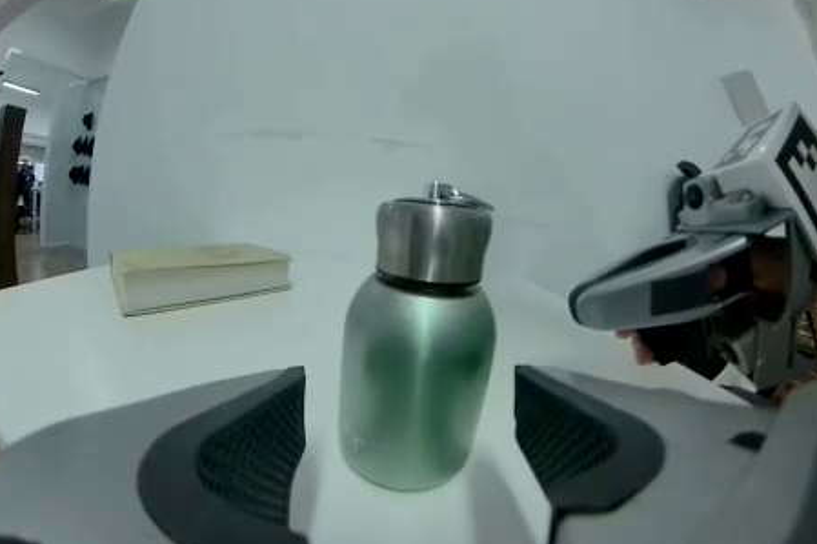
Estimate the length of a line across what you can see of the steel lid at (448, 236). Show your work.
Real size ≈ 4.8 cm
Opposite edges: (375, 225), (488, 243)
Size in the image = √((488 - 375)² + (243 - 225)²) = 114 px
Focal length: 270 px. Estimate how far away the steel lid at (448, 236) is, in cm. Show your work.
Depth = focal length · real size / size in the image = 270 · 4.8 / 114 = 11.4 cm
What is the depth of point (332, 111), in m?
0.62
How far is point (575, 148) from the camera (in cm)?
67.6
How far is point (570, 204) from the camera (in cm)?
68.6
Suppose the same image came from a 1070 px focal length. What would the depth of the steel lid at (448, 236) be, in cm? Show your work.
Depth = focal length · real size / size in the image = 1070 · 4.8 / 114 = 45.1 cm
